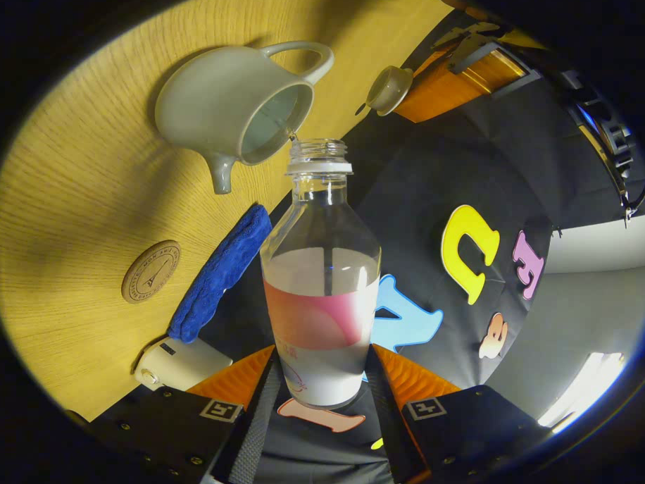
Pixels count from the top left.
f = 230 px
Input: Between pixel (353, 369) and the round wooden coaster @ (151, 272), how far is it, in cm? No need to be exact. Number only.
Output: 23
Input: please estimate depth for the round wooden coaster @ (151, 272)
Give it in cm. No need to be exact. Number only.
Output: 19
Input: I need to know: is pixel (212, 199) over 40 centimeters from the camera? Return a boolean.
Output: false
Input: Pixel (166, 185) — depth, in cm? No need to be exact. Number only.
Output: 15
